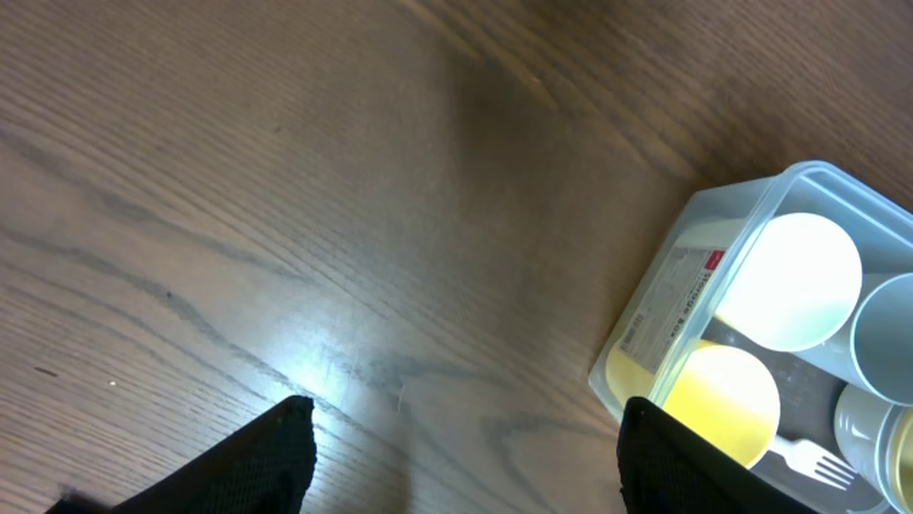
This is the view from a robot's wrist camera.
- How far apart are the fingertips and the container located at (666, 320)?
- 20.7 cm.
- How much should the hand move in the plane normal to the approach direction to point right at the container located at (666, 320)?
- Right: 11.9 cm, then down: 7.7 cm.
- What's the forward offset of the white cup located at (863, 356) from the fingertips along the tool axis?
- 14.1 cm.
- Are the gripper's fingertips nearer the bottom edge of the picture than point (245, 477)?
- No.
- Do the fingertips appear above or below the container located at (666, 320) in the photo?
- Below.
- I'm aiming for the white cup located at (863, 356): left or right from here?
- Right.
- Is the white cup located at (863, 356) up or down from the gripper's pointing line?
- Down.
